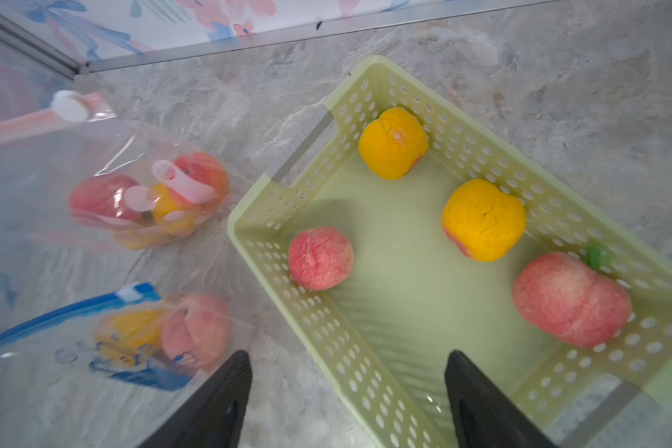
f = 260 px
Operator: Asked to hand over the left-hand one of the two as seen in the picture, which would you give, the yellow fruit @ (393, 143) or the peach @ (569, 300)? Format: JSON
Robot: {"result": "the yellow fruit"}
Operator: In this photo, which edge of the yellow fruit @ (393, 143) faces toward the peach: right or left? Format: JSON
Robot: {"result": "right"}
